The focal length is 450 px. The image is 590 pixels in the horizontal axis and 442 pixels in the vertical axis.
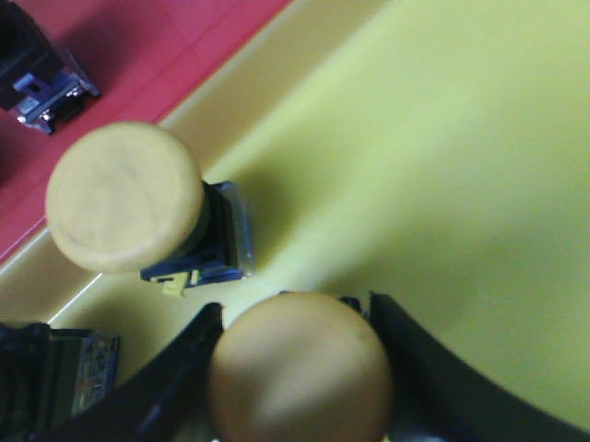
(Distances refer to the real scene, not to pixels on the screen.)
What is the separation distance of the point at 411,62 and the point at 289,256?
0.310 feet

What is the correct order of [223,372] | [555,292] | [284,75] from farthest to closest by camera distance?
[284,75]
[555,292]
[223,372]

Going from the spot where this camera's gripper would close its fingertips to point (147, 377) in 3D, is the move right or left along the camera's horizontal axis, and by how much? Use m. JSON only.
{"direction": "left", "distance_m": 0.028}

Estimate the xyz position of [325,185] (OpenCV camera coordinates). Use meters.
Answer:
(0.013, -0.010, 0.180)

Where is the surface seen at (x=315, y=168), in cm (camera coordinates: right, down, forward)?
(0.9, -1.7, 18.2)

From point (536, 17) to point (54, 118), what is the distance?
0.204 m

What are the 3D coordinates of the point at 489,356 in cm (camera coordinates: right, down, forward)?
(6.8, 5.0, 15.7)

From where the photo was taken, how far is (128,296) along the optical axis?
181mm

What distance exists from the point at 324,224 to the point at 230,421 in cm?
10.0

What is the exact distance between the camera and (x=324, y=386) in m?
0.085

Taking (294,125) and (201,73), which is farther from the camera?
(294,125)

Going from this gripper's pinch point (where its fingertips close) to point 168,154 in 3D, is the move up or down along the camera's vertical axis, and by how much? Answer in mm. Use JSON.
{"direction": "up", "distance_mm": 45}

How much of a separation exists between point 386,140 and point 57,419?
0.149 m

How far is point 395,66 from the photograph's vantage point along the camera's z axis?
0.188 m

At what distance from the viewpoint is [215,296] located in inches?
6.91

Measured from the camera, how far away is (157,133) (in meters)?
0.111

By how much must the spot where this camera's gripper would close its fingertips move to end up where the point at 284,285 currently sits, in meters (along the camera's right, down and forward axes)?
(-0.006, -0.003, 0.056)

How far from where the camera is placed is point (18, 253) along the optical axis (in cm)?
16.0

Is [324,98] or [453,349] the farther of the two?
[324,98]

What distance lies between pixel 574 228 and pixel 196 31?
17.1cm

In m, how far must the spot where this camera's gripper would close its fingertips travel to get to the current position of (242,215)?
0.065

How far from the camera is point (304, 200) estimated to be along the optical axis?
180 mm

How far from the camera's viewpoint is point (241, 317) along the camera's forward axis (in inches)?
3.68

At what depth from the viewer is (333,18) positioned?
0.183 meters

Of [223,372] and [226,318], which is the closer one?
[223,372]

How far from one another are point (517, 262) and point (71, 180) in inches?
5.74

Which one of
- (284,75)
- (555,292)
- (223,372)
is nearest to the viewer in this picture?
(223,372)
